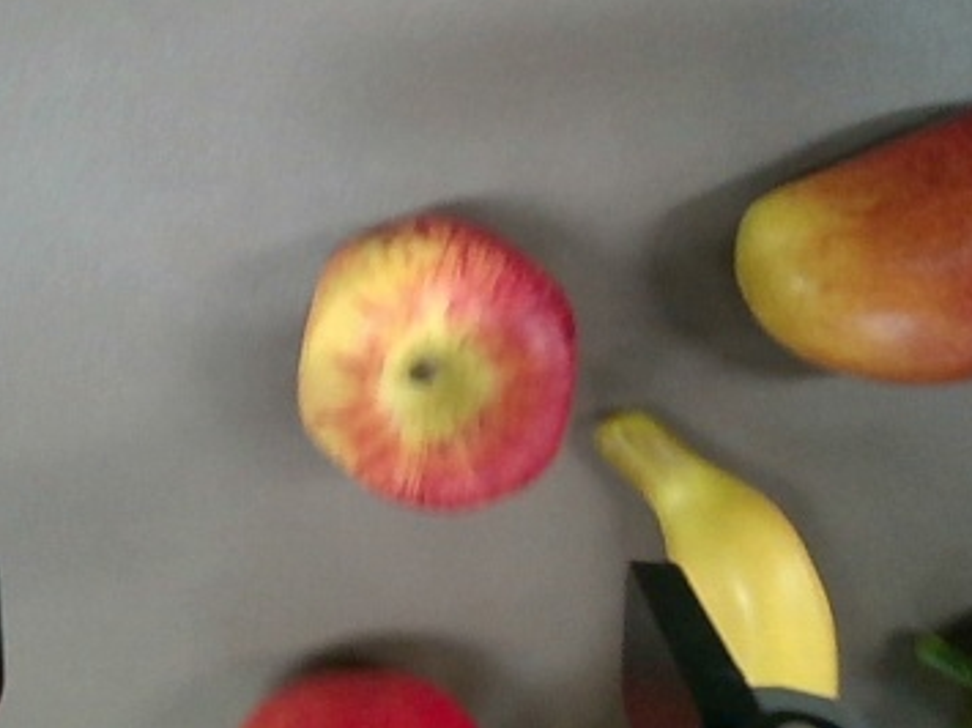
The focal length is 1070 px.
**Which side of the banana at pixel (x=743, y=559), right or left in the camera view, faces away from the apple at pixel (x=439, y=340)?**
Right.

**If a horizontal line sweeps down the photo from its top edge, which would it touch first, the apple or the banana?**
The apple.

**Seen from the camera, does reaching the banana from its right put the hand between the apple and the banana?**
No.

